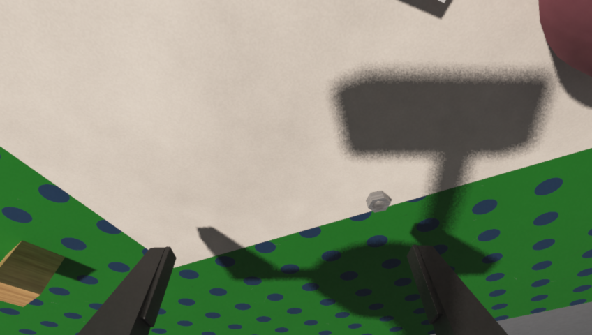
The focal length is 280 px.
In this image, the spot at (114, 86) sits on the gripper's left.
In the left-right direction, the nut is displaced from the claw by four centimetres right.
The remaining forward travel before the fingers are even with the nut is two centimetres.
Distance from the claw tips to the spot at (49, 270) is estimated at fourteen centimetres.
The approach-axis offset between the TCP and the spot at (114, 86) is two centimetres.
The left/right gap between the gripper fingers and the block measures fourteen centimetres left.
